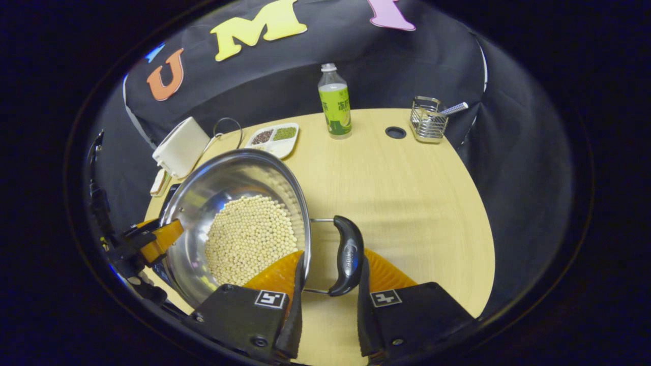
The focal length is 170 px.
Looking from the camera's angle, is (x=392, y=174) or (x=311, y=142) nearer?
(x=392, y=174)

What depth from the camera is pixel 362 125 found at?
1.379 ft

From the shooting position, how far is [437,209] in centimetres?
24.5

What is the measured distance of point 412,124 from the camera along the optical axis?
368 mm

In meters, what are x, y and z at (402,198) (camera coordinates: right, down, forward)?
(0.136, 0.023, 0.273)

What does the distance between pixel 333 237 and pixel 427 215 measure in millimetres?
170

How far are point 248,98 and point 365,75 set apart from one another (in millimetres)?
441

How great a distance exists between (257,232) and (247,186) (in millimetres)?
86

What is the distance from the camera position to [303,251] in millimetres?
134

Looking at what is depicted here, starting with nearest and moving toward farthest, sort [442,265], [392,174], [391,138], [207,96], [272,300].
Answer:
[272,300]
[442,265]
[392,174]
[391,138]
[207,96]

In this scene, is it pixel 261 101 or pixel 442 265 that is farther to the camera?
pixel 261 101

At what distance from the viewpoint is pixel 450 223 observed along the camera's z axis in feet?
0.734

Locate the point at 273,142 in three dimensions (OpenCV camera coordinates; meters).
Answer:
(-0.142, -0.135, 0.406)

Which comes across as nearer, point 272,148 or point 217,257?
point 217,257

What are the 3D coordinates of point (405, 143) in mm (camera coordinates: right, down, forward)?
(193, -120, 354)

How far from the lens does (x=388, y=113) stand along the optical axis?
17.57 inches

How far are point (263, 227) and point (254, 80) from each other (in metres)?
0.572

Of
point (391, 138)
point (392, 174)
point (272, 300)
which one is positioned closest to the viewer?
point (272, 300)

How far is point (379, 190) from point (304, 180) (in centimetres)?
15.2

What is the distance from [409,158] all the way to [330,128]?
203 millimetres

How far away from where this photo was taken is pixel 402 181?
0.968 feet

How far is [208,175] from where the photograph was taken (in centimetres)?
22.3

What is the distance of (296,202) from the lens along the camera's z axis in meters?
0.176
